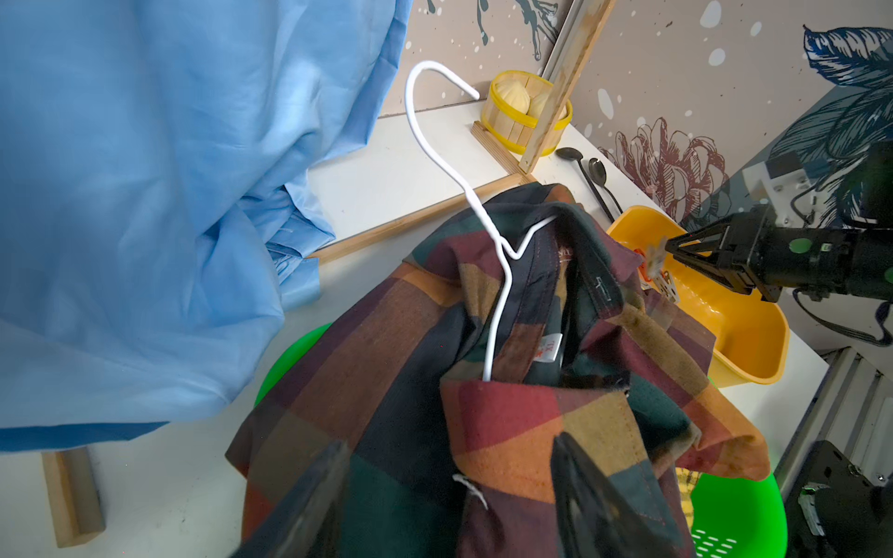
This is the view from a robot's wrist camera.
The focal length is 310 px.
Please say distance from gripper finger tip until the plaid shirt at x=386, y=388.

Roughly 0.088 m.

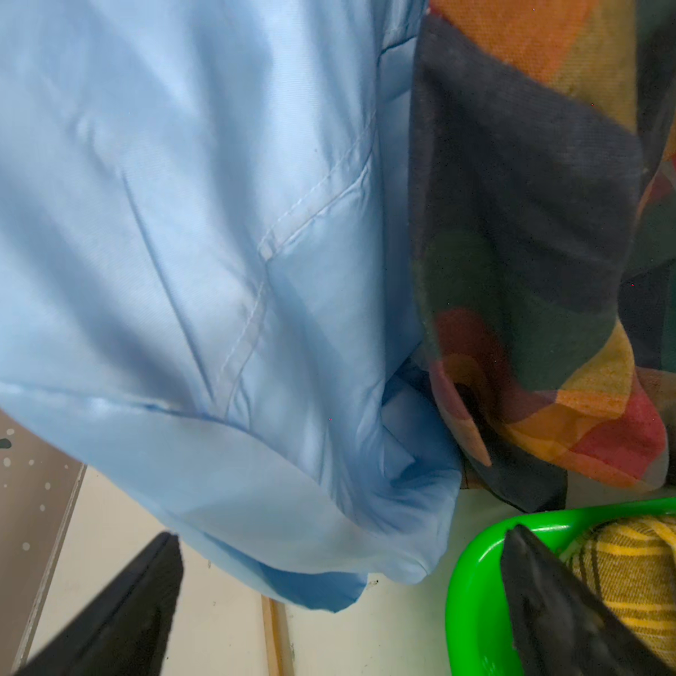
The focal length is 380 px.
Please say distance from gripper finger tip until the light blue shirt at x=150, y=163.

Roughly 0.093 m.

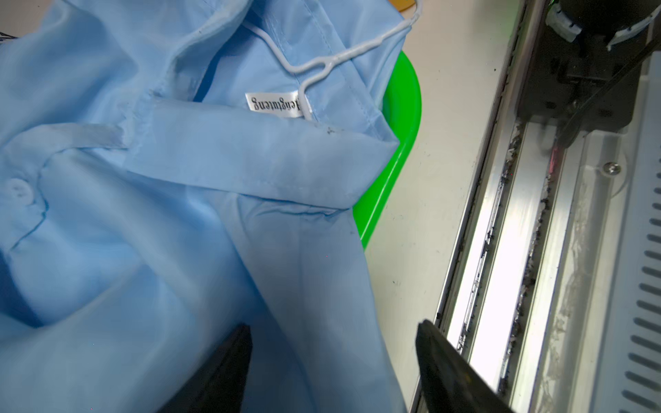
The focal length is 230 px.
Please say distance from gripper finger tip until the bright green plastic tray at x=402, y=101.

Roughly 0.123 m.

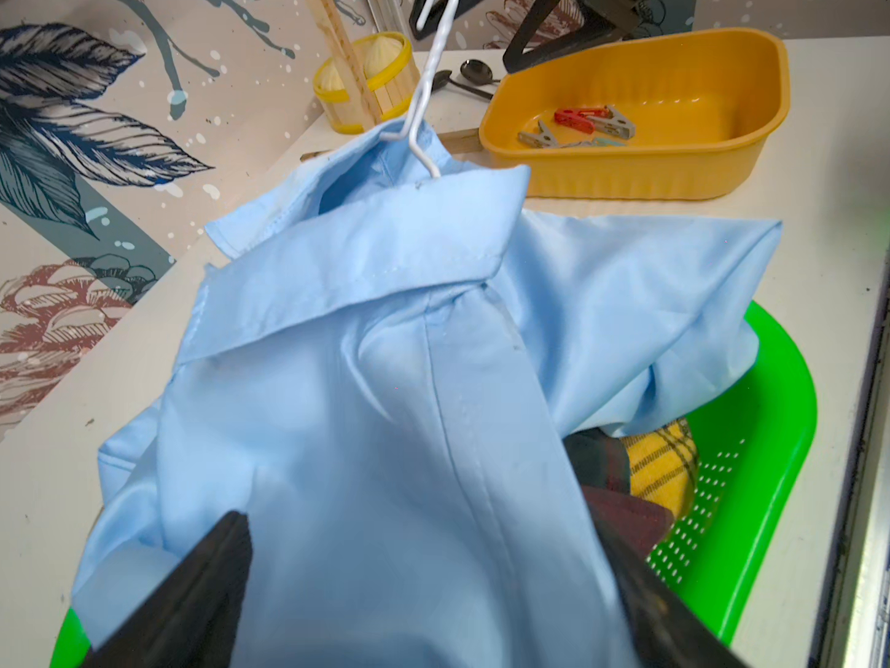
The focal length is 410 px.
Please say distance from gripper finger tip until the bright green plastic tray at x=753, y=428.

Roughly 0.179 m.

